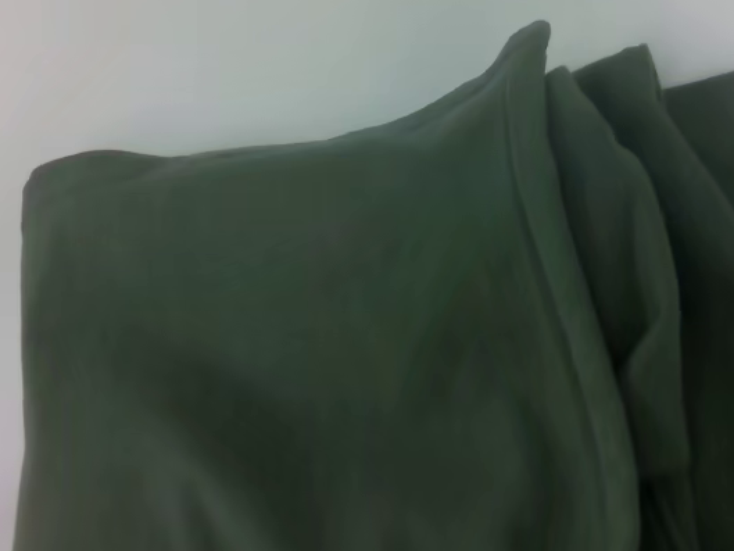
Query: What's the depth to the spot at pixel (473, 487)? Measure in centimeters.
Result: About 25.4 centimeters from the camera.
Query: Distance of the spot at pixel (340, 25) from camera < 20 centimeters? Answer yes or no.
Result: no
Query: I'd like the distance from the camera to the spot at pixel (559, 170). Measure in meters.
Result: It's roughly 0.282 meters from the lens.
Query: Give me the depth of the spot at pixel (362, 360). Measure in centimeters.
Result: It's roughly 28.7 centimeters from the lens.
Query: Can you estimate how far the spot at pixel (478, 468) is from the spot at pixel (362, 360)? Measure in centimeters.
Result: My estimate is 5.6 centimeters.
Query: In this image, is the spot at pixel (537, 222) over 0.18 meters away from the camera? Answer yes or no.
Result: yes
